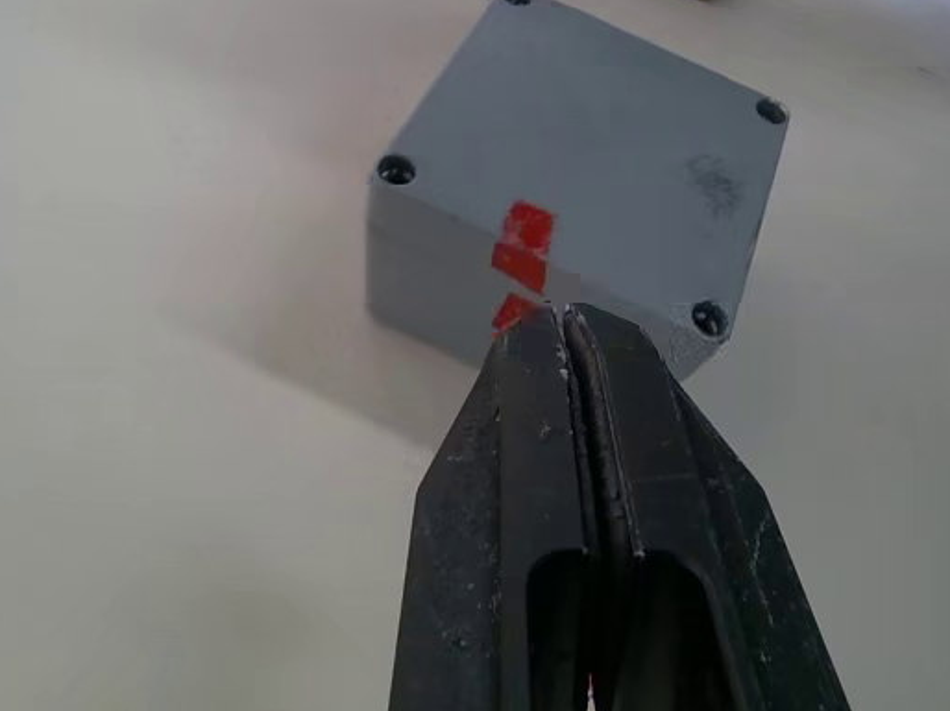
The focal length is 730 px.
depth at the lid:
15.2 cm
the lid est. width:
7.5 cm
